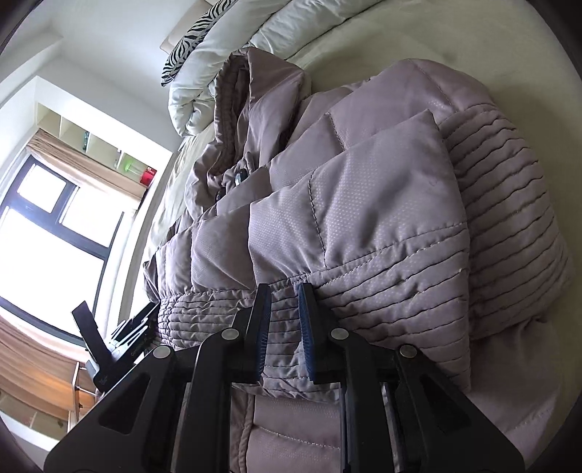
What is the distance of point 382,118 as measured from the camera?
126 millimetres

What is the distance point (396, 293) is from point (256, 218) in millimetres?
96

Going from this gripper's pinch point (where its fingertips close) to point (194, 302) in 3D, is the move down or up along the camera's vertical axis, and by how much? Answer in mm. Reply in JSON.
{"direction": "down", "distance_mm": 25}

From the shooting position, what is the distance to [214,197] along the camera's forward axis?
1.071ft

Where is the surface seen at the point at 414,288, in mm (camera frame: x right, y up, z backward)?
(49, -21, -71)

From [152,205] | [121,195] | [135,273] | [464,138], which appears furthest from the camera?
[121,195]

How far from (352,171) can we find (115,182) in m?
2.50

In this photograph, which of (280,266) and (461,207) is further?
(280,266)

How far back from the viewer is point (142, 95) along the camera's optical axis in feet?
4.88

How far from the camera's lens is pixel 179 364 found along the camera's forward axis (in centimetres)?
6.2

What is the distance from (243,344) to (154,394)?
0.04m

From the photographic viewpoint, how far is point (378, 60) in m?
0.22

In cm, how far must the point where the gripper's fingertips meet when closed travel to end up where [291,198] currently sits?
5.5

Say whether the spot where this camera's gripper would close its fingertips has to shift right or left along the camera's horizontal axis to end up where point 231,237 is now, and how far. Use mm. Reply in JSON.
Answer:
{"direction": "left", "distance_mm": 38}

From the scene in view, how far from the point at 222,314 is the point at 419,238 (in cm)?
13.8

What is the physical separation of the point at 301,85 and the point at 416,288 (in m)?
0.30

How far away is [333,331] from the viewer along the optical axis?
0.07 m

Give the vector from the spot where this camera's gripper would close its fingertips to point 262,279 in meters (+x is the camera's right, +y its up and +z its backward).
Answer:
(-0.013, 0.007, -0.004)

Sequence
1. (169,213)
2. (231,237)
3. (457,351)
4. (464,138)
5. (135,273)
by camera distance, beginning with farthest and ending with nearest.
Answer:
(135,273) > (169,213) > (231,237) > (464,138) > (457,351)

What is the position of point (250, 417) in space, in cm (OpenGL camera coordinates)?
(-2.5, -14.4, -12.7)

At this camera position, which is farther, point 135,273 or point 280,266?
point 135,273

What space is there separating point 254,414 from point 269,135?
10.79 inches

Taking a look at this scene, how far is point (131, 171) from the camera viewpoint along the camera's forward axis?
1.93 m

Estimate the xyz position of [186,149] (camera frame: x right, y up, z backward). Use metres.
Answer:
(-0.432, 0.369, -0.887)

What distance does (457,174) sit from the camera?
85 millimetres

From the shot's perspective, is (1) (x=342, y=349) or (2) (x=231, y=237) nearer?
(1) (x=342, y=349)

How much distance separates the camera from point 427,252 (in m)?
0.07
